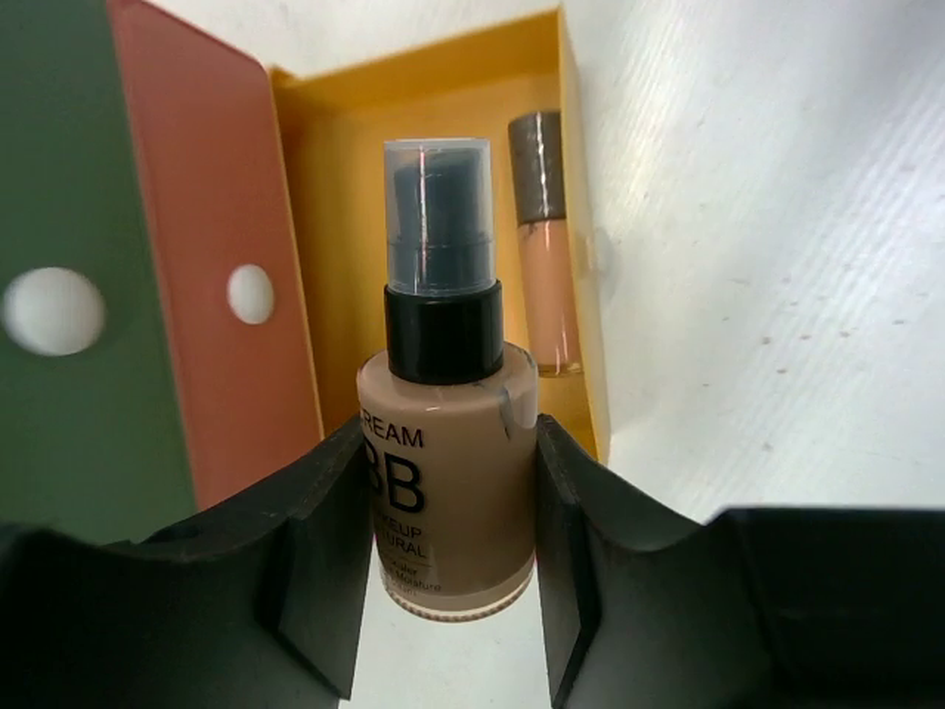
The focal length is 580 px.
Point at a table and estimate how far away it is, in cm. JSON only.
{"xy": [739, 222], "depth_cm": 25.5}
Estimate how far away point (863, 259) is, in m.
0.24
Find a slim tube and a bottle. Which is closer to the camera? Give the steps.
Slim tube: at (550, 296), depth ≈ 25.8 cm
Bottle: at (445, 504), depth ≈ 10.9 cm
Compare the depths: 10.9 < 25.8
Closer: bottle
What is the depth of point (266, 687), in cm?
7.3
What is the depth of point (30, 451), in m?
0.13
